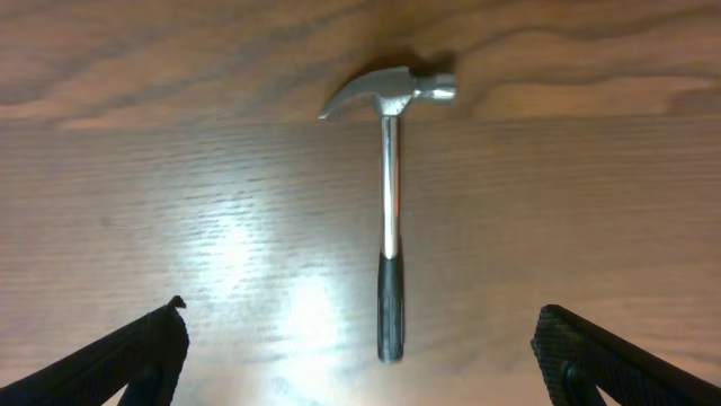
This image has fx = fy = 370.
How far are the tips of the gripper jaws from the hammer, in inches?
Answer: 4.8 in
